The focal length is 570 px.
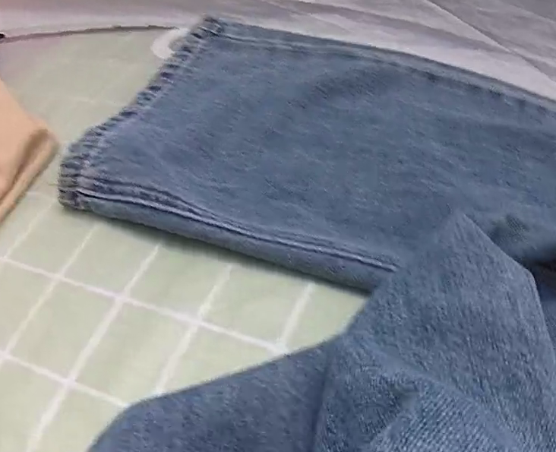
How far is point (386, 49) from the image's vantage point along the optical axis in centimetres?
38.5

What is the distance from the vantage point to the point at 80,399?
0.695 feet

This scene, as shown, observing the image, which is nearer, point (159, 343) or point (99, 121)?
point (159, 343)

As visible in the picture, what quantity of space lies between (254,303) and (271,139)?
0.372 ft

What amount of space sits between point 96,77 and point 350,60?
0.585 feet

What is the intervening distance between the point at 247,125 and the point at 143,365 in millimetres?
161

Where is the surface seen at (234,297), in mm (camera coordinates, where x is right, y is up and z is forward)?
(-19, -31, 246)

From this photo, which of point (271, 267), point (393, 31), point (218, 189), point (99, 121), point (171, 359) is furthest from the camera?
point (393, 31)

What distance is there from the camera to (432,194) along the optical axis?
28.5cm

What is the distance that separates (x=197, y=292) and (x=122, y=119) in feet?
0.44

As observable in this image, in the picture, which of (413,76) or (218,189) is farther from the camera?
(413,76)

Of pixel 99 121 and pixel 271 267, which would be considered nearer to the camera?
pixel 271 267

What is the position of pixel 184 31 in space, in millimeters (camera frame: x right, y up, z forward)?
(-76, 160, 435)

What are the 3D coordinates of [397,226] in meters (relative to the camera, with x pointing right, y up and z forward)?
(0.058, 0.001, 0.273)

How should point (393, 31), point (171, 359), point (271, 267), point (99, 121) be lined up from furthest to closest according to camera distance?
point (393, 31) → point (99, 121) → point (271, 267) → point (171, 359)

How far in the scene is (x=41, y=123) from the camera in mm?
324

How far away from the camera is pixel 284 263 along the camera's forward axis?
0.25 meters

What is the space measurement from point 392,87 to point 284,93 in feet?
0.24

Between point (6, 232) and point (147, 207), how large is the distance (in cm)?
8.6

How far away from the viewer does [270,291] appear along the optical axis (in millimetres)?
248

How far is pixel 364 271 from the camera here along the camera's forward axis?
24.5 cm

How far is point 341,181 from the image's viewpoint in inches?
11.61

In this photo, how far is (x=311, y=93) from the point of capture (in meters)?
0.35
